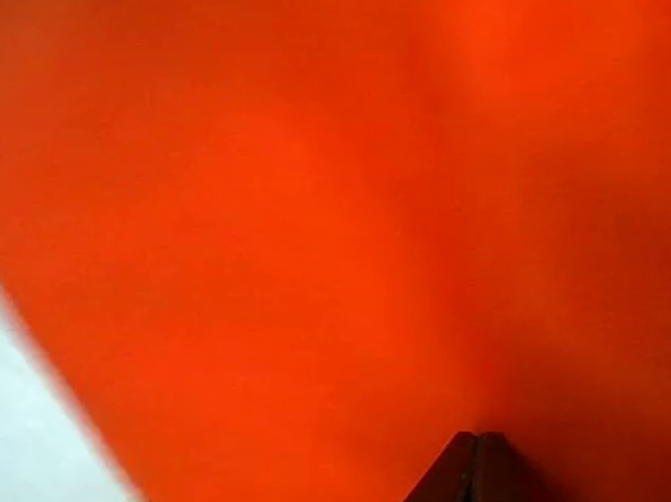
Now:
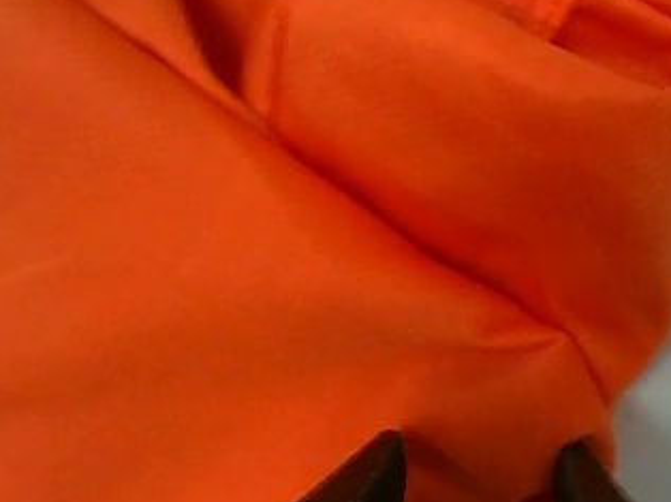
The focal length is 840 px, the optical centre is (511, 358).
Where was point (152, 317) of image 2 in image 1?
out of view
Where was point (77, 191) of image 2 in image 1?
out of view
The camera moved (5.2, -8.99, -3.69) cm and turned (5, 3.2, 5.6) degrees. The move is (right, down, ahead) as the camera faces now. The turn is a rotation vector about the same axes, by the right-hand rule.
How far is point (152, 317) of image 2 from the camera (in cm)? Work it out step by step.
Match in image 1: out of view, so can't triangulate
Depth ≈ 14.9 cm
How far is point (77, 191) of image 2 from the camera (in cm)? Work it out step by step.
Match in image 1: out of view, so can't triangulate
Depth ≈ 14.6 cm
